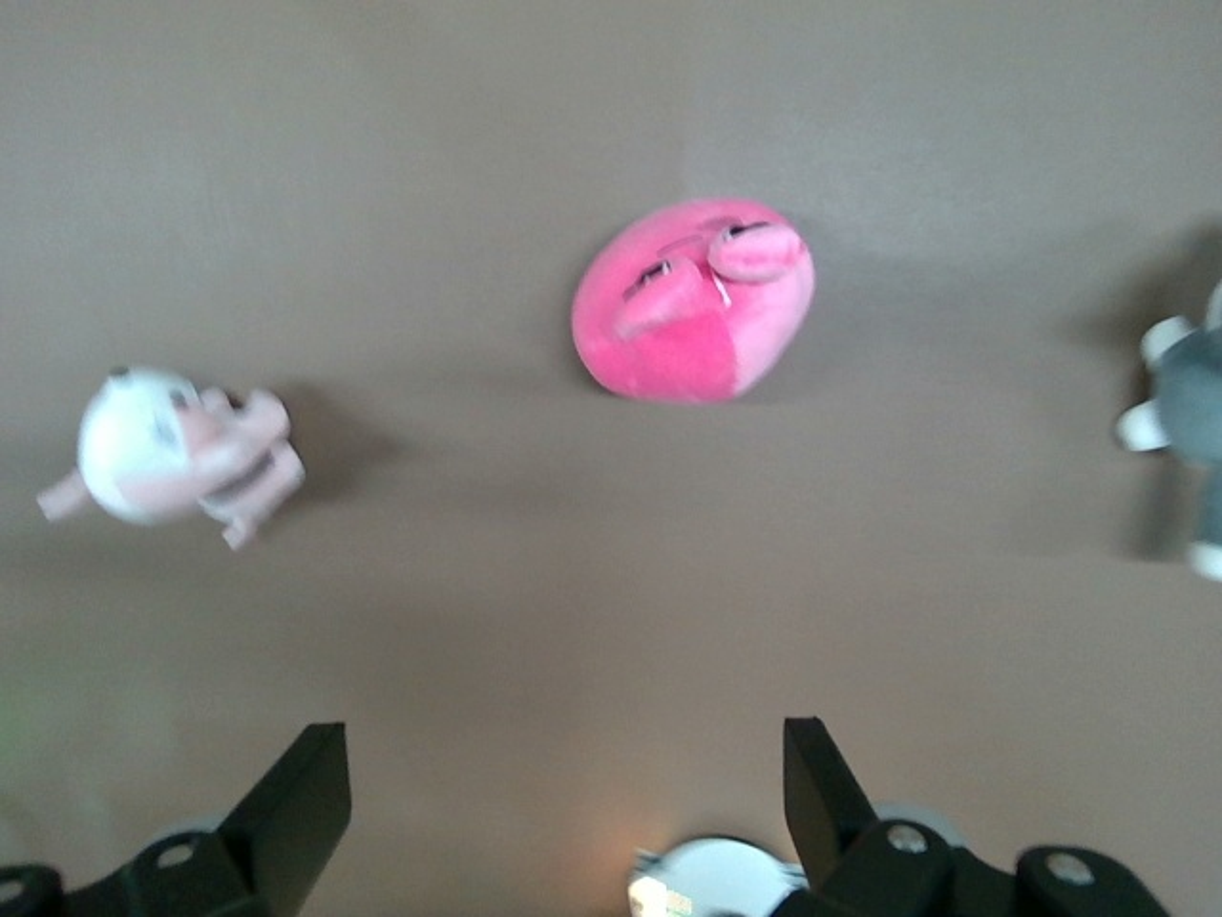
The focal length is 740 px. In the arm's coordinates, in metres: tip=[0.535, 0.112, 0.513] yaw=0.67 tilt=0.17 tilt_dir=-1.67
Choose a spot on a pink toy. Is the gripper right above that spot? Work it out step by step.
Pink toy: at (690, 306)
Going straight down, the gripper lands at: (664, 391)
Gap right in the image ~ 0.023 m
Gap up in the image ~ 0.080 m
Image right, in the arm's axes = (cos(yaw), sin(yaw)) = (cos(0.67), sin(0.67)) = (0.784, 0.621)
Image up, in the arm's axes = (-sin(yaw), cos(yaw)) = (-0.621, 0.784)
Move = gap right * image right + gap up * image up = 0.023 * (0.784, 0.621) + 0.080 * (-0.621, 0.784) = (-0.032, 0.077) m
Target = tip + move = (0.535, 0.112) + (-0.032, 0.077) = (0.503, 0.189) m
Length of the move = sqrt((-0.032)**2 + 0.077**2) = 0.083 m
Lined up (within 0.02 m)? 0.083 >= 0.02, so no
